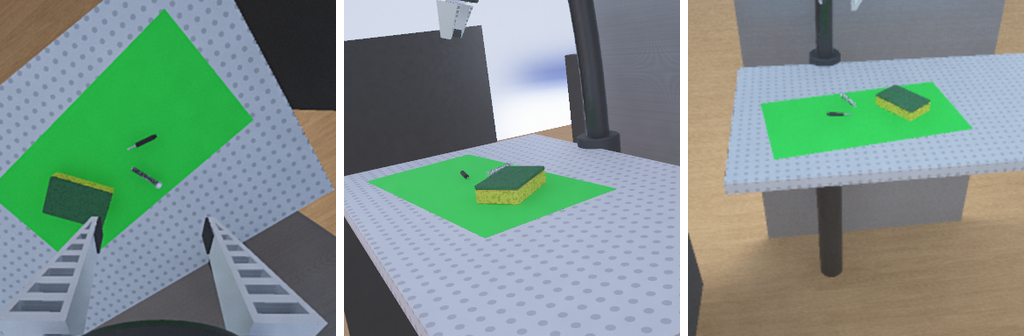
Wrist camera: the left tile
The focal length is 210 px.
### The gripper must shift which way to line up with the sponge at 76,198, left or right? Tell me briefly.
Left for the sponge at 76,198.

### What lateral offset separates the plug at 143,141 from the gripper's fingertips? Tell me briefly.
Estimate: 6 mm left.

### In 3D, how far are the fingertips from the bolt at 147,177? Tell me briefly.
247 mm away.

